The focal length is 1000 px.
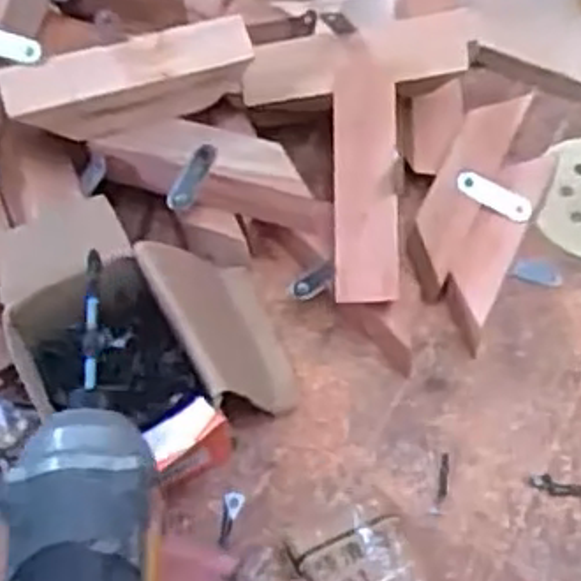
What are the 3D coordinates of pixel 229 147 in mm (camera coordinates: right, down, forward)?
(-38, -92, 688)

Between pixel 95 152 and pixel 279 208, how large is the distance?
0.127 m

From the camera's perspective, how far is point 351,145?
0.680 metres

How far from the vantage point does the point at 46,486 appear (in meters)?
0.401

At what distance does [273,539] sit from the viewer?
62.2 centimetres

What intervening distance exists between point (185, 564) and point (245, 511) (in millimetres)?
118

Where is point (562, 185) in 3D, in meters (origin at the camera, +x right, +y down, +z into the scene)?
(0.204, -0.078, 0.751)

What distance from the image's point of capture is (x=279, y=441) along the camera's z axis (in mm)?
662

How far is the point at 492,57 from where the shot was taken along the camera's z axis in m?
0.808

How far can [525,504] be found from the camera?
614 millimetres

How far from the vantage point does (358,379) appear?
2.233 feet

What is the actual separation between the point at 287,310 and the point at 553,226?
0.207 metres

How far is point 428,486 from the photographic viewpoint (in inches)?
24.75

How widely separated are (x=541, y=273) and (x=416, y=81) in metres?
0.157

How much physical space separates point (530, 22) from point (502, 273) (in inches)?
10.46

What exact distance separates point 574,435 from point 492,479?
65mm

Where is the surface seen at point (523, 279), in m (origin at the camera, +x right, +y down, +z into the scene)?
(0.167, -0.008, 0.710)

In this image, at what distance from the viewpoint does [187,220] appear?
28.27 inches
